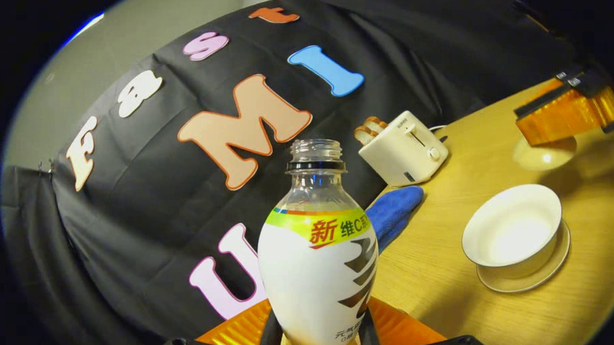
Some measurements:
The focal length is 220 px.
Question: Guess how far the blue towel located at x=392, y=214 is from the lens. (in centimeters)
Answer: approximately 38.8 cm

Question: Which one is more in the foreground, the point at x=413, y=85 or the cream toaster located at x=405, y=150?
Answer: the cream toaster located at x=405, y=150

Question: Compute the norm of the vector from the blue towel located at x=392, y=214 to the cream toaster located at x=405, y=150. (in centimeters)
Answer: approximately 14.9 cm

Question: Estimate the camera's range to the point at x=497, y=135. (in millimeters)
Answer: approximately 337 mm

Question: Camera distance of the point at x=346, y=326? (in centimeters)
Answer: approximately 7.8 cm

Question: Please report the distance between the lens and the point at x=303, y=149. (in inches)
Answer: approximately 3.9 in

